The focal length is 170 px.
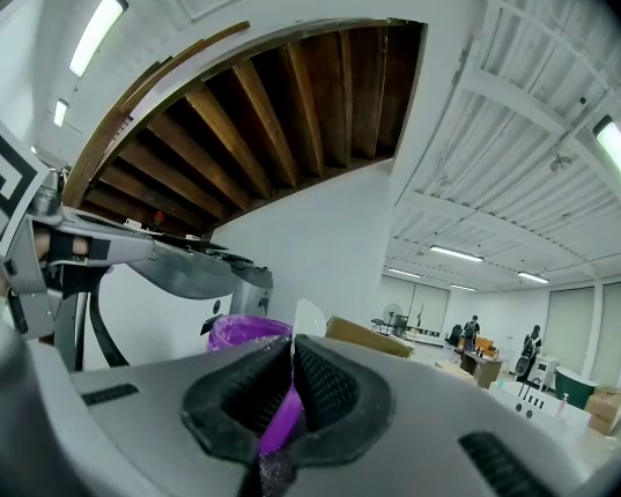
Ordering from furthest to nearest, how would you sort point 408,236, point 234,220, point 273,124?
point 408,236
point 234,220
point 273,124

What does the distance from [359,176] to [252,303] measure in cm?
147.1

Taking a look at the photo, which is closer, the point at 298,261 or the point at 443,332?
the point at 298,261

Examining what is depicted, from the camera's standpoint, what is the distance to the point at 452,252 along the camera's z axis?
8.856 feet

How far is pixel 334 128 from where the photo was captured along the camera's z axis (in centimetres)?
116.7

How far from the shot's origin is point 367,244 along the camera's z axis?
1568 millimetres

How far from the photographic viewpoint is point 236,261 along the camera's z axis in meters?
1.076

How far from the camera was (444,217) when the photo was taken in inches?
92.09

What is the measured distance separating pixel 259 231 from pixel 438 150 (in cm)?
193.5

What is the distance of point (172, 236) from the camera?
48.5 centimetres

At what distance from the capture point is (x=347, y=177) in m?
1.622

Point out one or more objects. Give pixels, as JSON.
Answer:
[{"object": "thin spoon", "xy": [305, 317]}]

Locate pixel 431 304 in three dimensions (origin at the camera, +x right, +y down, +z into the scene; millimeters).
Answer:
(3294, 1488, 4111)

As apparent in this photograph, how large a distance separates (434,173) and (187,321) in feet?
7.882

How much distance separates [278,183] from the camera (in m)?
1.596

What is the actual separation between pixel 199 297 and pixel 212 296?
6.9 centimetres

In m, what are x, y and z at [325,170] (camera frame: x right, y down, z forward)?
(0.151, -0.755, 1.609)

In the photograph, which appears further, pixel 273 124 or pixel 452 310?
pixel 452 310
